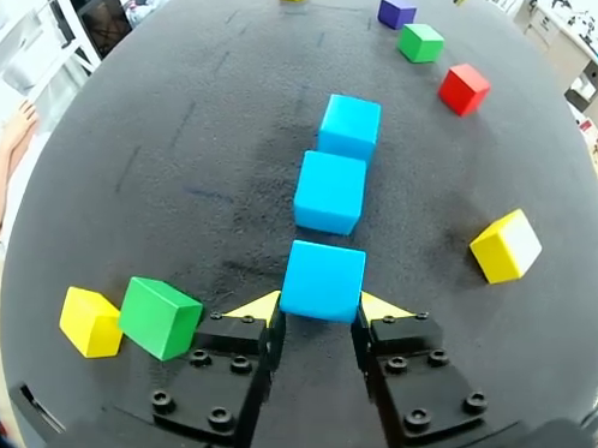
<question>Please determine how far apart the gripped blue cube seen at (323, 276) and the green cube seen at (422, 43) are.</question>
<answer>21.3 cm</answer>
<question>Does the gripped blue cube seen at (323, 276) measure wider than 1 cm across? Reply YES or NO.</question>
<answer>YES</answer>
